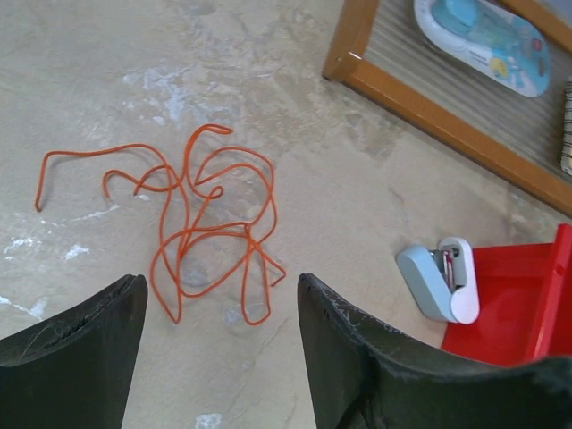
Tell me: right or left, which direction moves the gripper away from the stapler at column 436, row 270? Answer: left
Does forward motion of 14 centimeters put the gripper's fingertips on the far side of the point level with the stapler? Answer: yes
